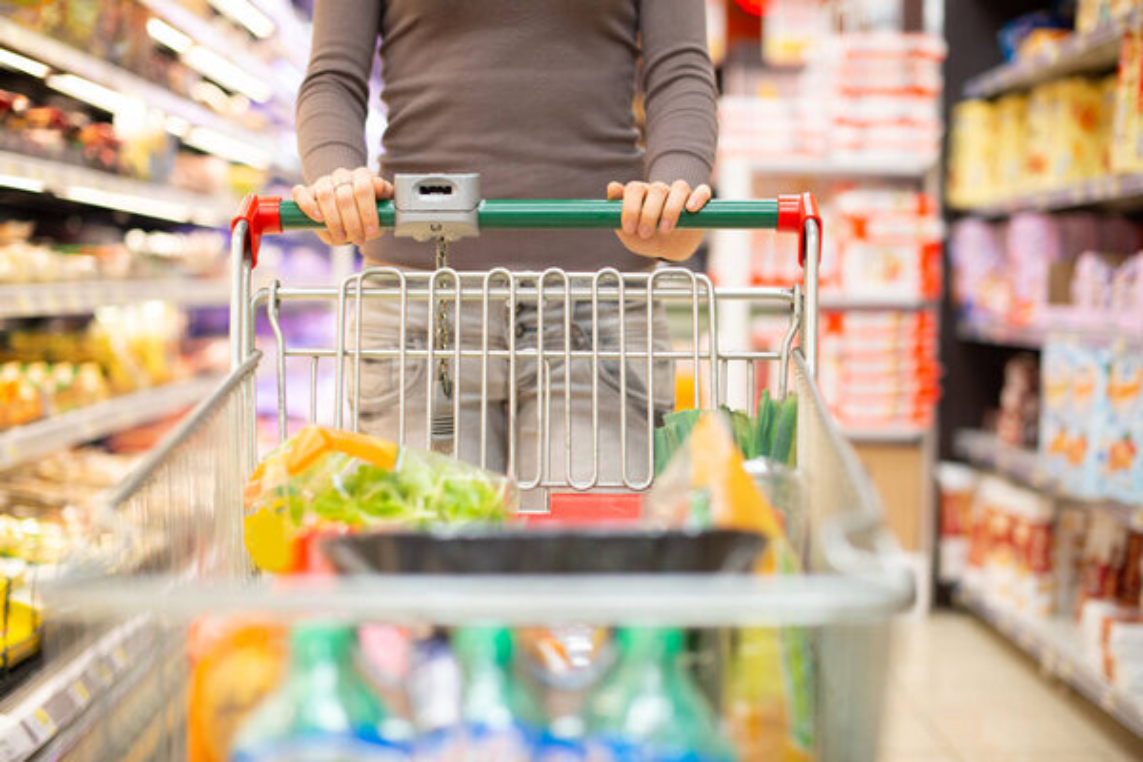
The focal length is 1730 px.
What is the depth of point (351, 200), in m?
1.629
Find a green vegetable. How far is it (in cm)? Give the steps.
Location: (399, 492)
Edges: (290, 492), (503, 494)
Size in the image = √((503 − 290)² + (494 − 492)²) = 213 px
True size ≈ 17.5 cm
Distance from the camera = focal length × true size ÷ size in the image = 1730 × 17.5 ÷ 213 = 142.1 cm
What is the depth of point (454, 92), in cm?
183.0
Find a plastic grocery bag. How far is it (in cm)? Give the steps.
Location: (360, 492)
Edges: (244, 500), (511, 482)
Size in the image = √((511 − 244)² + (500 − 482)²) = 268 px
True size ≈ 22.0 cm
Distance from the camera = focal length × true size ÷ size in the image = 1730 × 22.0 ÷ 268 = 142.0 cm
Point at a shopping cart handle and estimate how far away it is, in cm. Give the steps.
Location: (551, 216)
Edges: (231, 227), (820, 216)
Size in the image = √((820 − 231)² + (227 − 216)²) = 589 px
True size ≈ 56.0 cm
Distance from the camera = focal length × true size ÷ size in the image = 1730 × 56.0 ÷ 589 = 164.5 cm
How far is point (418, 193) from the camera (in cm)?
164.0
